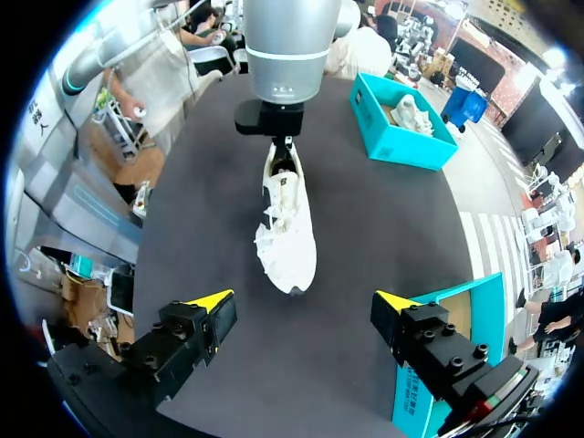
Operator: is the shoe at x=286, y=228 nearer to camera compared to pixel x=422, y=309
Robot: No
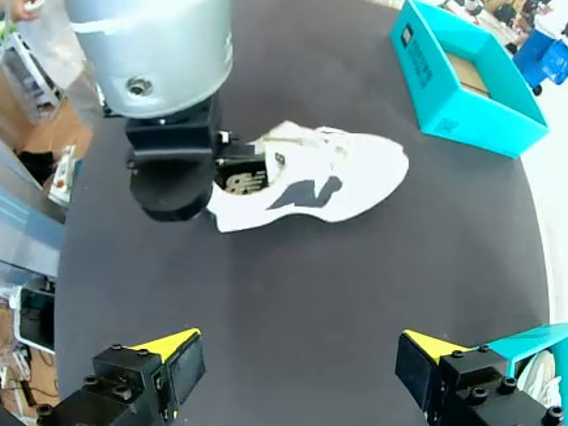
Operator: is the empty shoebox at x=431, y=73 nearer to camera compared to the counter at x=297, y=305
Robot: No
